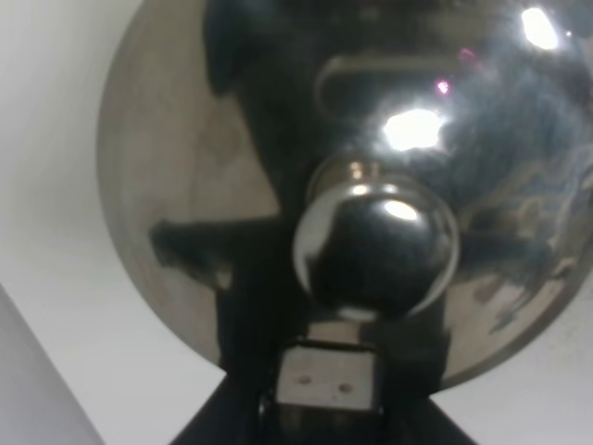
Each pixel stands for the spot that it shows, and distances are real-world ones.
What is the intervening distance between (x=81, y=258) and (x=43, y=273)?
2.8cm

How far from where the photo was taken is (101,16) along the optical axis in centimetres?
21.3

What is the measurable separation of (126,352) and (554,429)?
21.4 centimetres

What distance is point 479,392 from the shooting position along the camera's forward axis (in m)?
0.25

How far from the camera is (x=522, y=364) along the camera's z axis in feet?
0.79

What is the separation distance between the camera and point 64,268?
0.28 meters

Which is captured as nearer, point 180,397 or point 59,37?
point 59,37

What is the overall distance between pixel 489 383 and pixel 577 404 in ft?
0.12

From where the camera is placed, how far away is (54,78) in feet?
0.77

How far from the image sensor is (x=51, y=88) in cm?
23.6

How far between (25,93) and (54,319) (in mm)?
126

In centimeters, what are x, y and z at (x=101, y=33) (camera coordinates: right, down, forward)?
(-7.4, -7.1, 21.7)

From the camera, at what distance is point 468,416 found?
264mm

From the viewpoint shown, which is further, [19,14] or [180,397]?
[180,397]

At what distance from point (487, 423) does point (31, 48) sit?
10.10 inches

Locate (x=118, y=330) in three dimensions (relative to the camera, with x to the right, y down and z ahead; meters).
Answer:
(-0.093, 0.059, 0.299)

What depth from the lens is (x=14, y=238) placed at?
28.4 centimetres

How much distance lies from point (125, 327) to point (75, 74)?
0.13 m

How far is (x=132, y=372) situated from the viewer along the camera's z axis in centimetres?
31.2

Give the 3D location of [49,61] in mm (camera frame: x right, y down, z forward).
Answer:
(-100, -64, 231)
